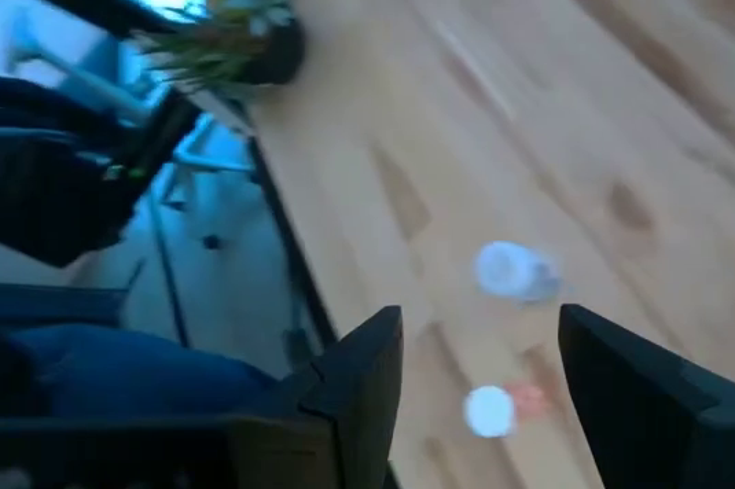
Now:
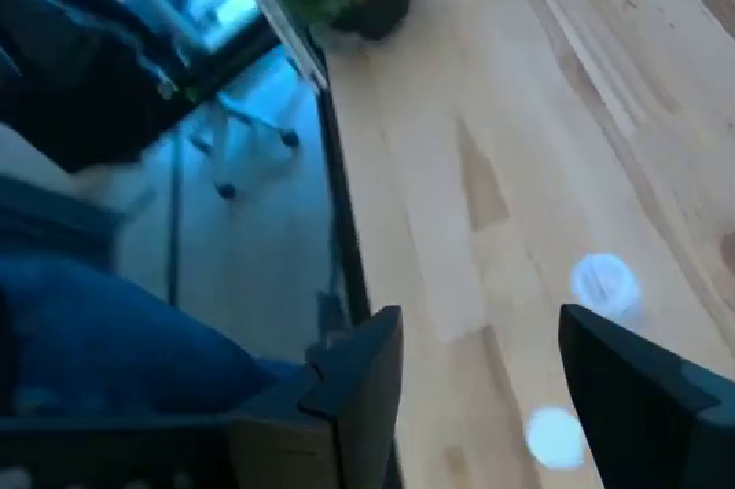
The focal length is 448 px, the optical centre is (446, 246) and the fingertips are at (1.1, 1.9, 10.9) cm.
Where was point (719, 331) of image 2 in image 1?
[627, 285]
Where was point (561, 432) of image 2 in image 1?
[495, 407]
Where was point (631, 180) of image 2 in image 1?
[525, 161]
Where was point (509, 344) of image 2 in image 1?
[457, 336]
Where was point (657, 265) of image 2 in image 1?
[562, 234]
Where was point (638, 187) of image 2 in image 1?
[532, 166]
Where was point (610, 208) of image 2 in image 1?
[514, 190]
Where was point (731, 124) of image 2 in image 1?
[595, 89]
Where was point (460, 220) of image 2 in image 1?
[393, 234]
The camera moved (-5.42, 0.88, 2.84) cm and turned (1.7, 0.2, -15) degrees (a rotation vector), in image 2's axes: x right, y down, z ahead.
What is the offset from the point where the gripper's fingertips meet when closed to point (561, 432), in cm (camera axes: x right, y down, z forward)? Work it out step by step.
Match in image 1: (495, 407)
Lens distortion: small
Corrected for the turn = (495, 407) rotated by (-1.7, -0.2, 15) degrees = (448, 429)
Shift in x = 448 - 561 = -113 px
Pixels from centre = 448 - 446 = 2 px
Depth = (focal length * move right - pixels from centre * move ahead) / shift = (448 * (-5.42) - 2 * 2.84) / (-113) = (-2428.16 - 5.68) / (-113) = -2433.84 / (-113) = 21.5 cm
Right of the camera = (x - centre x) * depth / focal length = (561 - 446) * 21.5 / 448 = 5.5 cm
Down from the camera = (y - centre y) * depth / focal length = (432 - 246) * 21.5 / 448 = 8.9 cm
From the fingertips = (right, down, depth) - fingertips = (5.5, 8.9, 21.5) - (1.1, 1.9, 10.9) = (4.4, 7.0, 10.6) cm
Between the fingers? no
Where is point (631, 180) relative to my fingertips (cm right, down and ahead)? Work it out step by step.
Match in image 1: (525, 161)
Lens distortion: small
Corrected for the turn = (525, 161) rotated by (-1.7, -0.2, 15) degrees = (541, 198)
Shift in x = 541 - 631 = -90 px
Pixels from centre = 541 - 446 = 95 px
Depth = (focal length * move right - pixels from centre * move ahead) / shift = (448 * (-5.42) - 95 * 2.84) / (-90) = (-2428.16 - 269.8) / (-90) = -2697.96 / (-90) = 30.0 cm
Right of the camera = (x - centre x) * depth / focal length = (631 - 446) * 30.0 / 448 = 12.4 cm
Down from the camera = (y - centre y) * depth / focal length = (180 - 246) * 30.0 / 448 = -4.4 cm
From the fingertips = (right, down, depth) - fingertips = (12.4, -4.4, 30.0) - (1.1, 1.9, 10.9) = (11.3, -6.3, 19.1) cm
Between the fingers? no
